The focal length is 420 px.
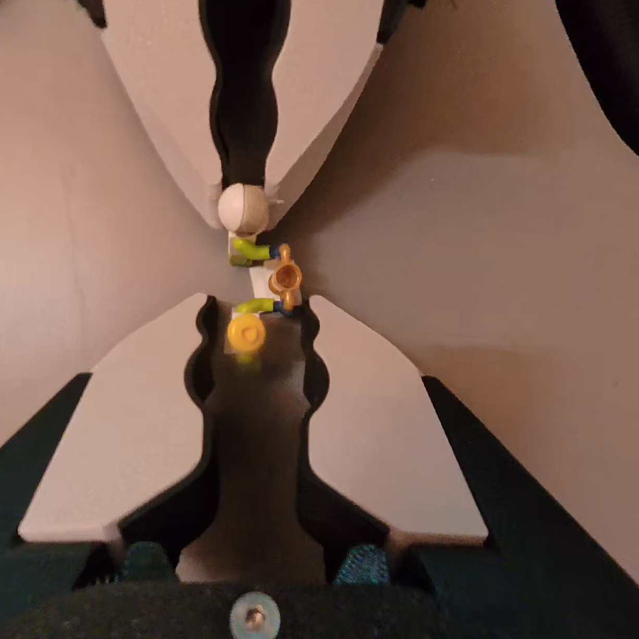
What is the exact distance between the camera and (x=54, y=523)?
56mm

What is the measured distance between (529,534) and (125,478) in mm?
64

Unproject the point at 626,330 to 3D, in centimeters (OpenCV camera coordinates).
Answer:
(11.2, 0.5, 17.8)

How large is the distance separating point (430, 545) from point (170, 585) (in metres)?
0.04

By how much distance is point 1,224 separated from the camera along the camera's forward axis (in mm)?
129

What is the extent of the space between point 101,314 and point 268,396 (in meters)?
0.07

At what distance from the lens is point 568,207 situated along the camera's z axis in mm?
176

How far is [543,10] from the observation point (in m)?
0.18

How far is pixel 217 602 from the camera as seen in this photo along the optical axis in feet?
0.16

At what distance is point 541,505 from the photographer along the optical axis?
72mm

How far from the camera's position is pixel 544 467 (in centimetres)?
16.7

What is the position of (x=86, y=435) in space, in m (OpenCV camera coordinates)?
(-0.044, 0.022, 0.071)

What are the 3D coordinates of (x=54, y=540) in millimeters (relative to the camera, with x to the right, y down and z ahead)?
(-39, 32, 55)

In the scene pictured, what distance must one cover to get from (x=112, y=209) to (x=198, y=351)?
0.08 meters

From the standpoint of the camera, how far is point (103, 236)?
136 mm

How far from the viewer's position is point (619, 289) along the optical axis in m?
0.18
